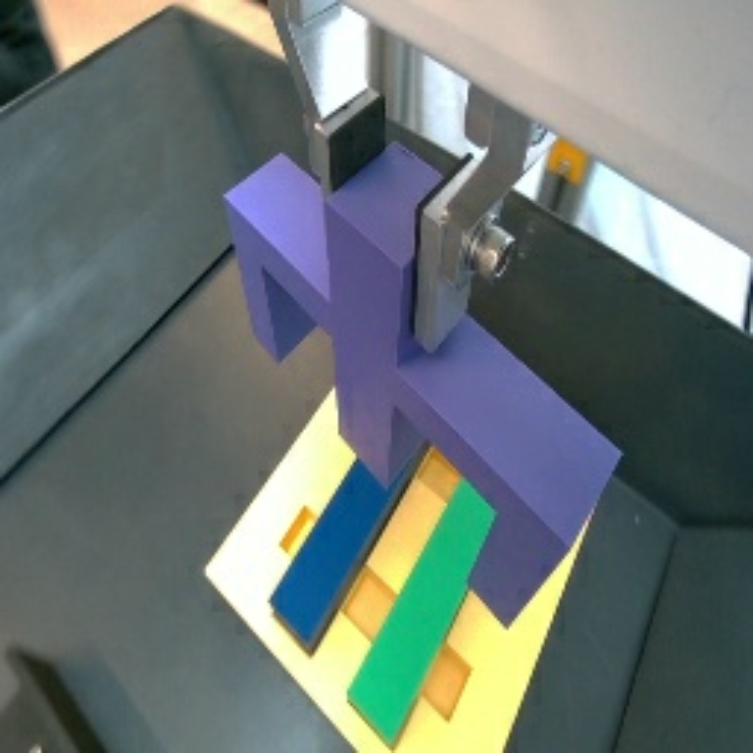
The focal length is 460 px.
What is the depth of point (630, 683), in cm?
36.9
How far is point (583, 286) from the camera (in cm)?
39.4
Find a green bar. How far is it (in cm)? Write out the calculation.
Pixel: (389, 683)
Edge pixels: (398, 599), (448, 624)
Size in pixels = sqrt((448 - 398)^2 + (624 - 599)^2) = 56 px
Real size ≈ 3.6 cm
Distance = focal length * real size / size in pixels = 460 * 3.6 / 56 = 29.6 cm
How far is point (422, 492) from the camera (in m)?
0.381
